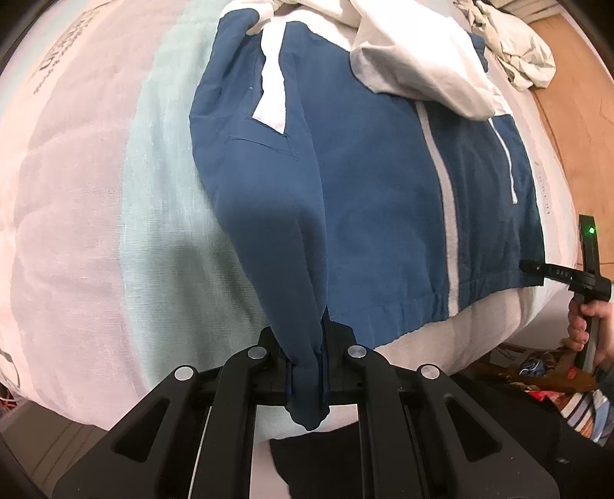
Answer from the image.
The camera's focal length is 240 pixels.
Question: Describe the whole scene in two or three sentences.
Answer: A black gripper in the foreground is pinching part of a dark blue garment with pale stripes, which is spread over a bed-like surface with striped fabric. Bunched white cloth lies at the top of the garment. On the right, a hand holds another black device with a green light, which reaches the garment's edge.

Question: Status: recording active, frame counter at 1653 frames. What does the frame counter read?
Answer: The frame counter reads 1653 frames.

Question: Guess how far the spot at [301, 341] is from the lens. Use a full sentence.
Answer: The spot at [301, 341] is at a depth of 85 millimeters.

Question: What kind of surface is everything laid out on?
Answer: A soft, bed-like surface with pastel striped fabric

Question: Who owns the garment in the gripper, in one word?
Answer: Unknown

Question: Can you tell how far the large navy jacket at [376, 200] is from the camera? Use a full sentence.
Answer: The range from the camera to the large navy jacket at [376, 200] is 176 millimeters.

